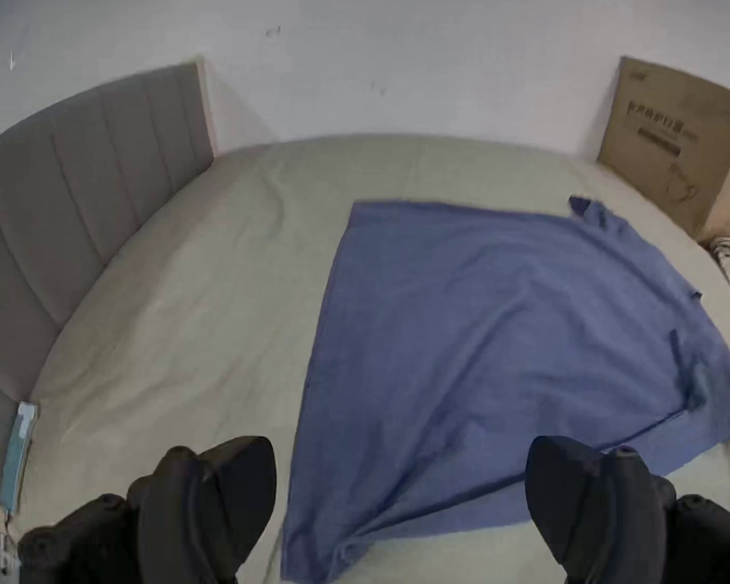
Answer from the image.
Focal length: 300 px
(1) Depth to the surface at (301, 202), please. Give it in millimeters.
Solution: 558 millimeters
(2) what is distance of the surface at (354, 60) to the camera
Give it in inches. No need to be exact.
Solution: 31 inches
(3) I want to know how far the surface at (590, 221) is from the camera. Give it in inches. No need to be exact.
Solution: 18 inches
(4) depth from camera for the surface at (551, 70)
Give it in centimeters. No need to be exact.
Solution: 72 centimeters
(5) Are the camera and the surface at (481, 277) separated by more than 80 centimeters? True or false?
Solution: False
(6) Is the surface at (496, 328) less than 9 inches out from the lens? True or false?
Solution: False
